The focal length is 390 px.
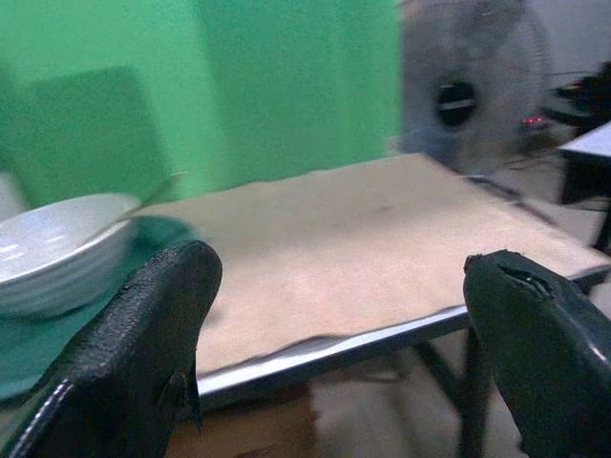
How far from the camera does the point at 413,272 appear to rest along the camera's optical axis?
33.6 cm

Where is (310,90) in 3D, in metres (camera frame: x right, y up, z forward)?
(0.004, 0.190, 0.514)

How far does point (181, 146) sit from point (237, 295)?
0.865ft

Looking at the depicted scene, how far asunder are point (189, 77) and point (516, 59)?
0.75 metres

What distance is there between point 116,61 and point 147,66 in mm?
33

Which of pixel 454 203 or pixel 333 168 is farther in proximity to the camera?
pixel 333 168

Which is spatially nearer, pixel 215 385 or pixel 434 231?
pixel 215 385

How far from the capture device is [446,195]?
454mm

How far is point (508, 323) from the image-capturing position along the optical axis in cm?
7.9

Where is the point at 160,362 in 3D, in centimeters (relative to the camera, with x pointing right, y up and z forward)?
(-2.6, -2.3, 6.8)

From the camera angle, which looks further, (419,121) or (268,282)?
(419,121)

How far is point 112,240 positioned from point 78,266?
32 mm

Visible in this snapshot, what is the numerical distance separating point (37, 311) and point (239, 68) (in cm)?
34.8

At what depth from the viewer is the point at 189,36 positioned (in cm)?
45.3

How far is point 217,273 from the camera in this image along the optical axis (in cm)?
10.0

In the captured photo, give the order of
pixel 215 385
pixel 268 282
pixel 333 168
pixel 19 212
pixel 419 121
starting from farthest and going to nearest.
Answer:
pixel 419 121 > pixel 333 168 > pixel 19 212 > pixel 268 282 > pixel 215 385

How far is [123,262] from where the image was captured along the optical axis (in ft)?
1.10

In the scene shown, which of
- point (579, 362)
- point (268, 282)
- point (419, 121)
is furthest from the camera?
point (419, 121)

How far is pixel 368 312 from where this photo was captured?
0.985ft

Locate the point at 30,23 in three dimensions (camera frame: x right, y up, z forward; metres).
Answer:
(-0.300, 0.227, 0.414)

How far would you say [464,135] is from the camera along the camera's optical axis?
0.88m

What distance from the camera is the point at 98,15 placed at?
424 mm

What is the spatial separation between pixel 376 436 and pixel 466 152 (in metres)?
0.69
